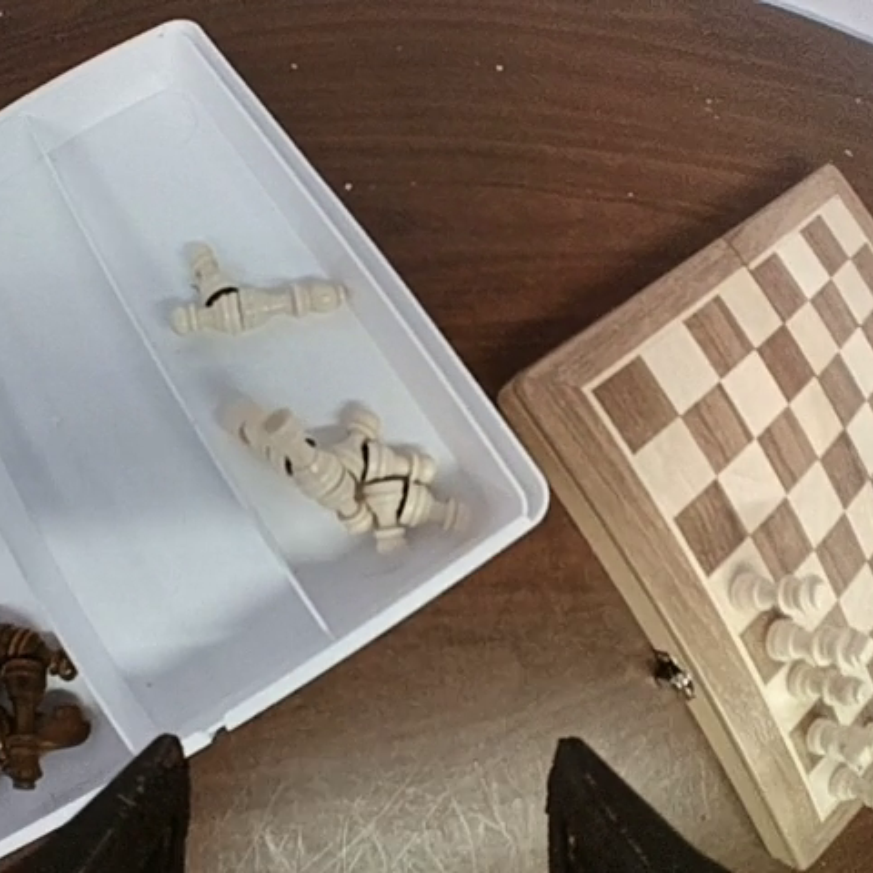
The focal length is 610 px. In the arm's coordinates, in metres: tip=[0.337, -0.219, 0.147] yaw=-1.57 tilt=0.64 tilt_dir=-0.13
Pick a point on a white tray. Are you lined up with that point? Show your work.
White tray: at (95, 202)
Going straight down, the gripper lands at: (334, 666)
Gap right in the picture ≈ -0.115 m
Gap up in the picture ≈ 0.196 m
Picture right, in the arm's axes = (cos(yaw), sin(yaw)) = (cos(-1.57), sin(-1.57)) = (0.001, -1.000)
Picture up, in the arm's axes = (-sin(yaw), cos(yaw)) = (1.000, 0.001)
Move = gap right × picture right + gap up × picture up = -0.115 × (0.001, -1.000) + 0.196 × (1.000, 0.001) = (0.196, 0.115) m
New position = tip + move = (0.337, -0.219) + (0.196, 0.115) = (0.533, -0.104) m
Distance to move = √(0.196² + 0.115²) = 0.227 m
Lined up (within 0.02 m)? 0.227 ≥ 0.02, so no
